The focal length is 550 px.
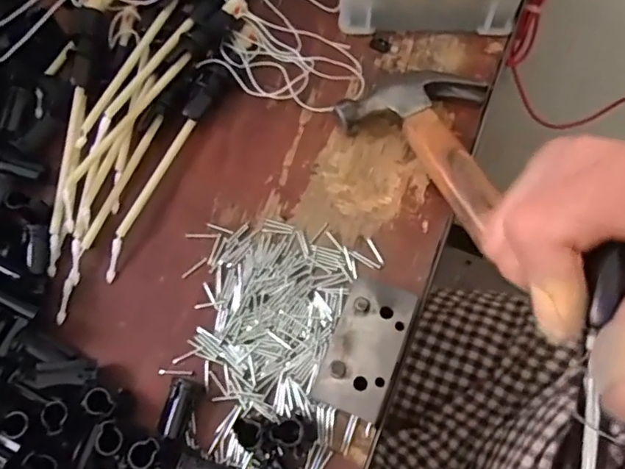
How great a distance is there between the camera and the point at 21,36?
0.431 meters

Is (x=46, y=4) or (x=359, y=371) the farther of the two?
(x=46, y=4)

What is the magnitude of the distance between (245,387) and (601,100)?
1.617 ft

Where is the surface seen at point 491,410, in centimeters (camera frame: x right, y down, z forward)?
(14.6, 14.3, 45.1)

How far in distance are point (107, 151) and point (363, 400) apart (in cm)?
24.6

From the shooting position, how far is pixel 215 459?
1.116ft

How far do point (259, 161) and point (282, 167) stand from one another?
0.019 meters

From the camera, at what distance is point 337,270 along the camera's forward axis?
0.382 metres

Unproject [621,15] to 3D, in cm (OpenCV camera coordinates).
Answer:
(30.0, -21.2, 53.8)

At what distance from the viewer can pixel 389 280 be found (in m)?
0.379

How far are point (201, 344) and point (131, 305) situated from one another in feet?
0.194

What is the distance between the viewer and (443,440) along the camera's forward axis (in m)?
0.453

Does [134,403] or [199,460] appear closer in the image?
[199,460]

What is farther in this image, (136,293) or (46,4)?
(46,4)

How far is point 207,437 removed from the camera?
34.9 cm

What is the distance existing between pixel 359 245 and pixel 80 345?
201mm

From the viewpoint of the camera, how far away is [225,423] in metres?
0.350

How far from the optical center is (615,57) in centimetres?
56.8

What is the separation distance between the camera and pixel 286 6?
47.4 cm

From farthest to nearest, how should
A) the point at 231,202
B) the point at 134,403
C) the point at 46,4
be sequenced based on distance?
the point at 46,4, the point at 231,202, the point at 134,403

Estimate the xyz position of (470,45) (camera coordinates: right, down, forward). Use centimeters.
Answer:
(12.7, -15.2, 44.6)

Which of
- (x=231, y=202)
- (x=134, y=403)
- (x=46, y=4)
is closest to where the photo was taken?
(x=134, y=403)

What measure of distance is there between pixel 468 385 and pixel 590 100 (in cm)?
35.2
